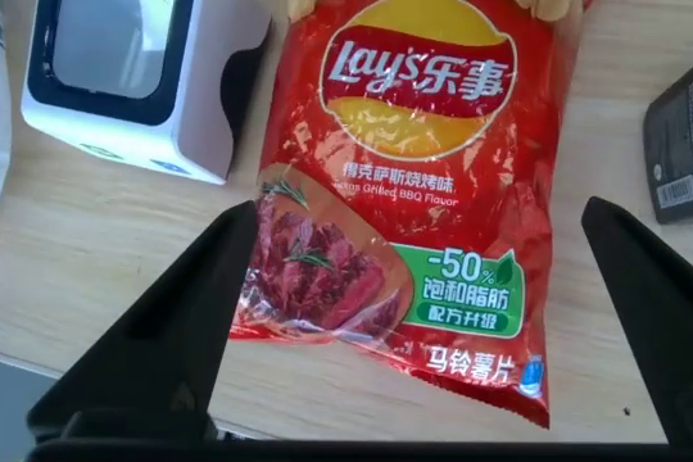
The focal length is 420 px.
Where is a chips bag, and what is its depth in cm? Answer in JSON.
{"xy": [408, 193], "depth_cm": 18.6}
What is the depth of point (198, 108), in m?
0.214
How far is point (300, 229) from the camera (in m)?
0.186
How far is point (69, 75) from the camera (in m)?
0.211
